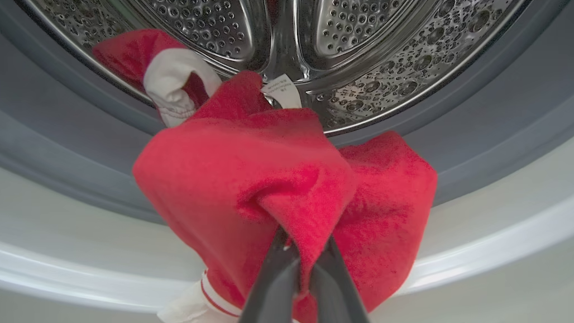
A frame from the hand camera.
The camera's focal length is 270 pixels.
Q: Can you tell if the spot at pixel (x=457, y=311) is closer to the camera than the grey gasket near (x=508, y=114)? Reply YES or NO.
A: NO
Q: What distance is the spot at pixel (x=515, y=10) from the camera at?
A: 135 millimeters
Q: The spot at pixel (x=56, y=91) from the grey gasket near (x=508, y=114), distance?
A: 215 millimeters
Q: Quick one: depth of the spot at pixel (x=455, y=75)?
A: 161 millimeters
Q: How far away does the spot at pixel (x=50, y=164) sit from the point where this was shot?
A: 123 millimeters
